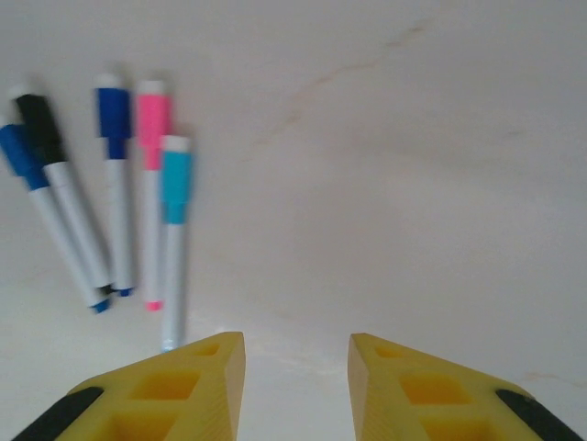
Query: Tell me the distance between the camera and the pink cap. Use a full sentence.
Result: In this image, the depth of the pink cap is roughly 0.167 m.
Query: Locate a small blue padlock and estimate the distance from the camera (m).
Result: I can't find the small blue padlock in this picture.
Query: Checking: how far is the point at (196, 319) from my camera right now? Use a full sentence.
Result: Relative to the camera, the point at (196, 319) sits at a depth of 0.191 m.
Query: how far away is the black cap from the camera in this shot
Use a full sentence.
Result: From the viewpoint of this photo, the black cap is 0.177 m away.
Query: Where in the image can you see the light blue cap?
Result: (176, 182)
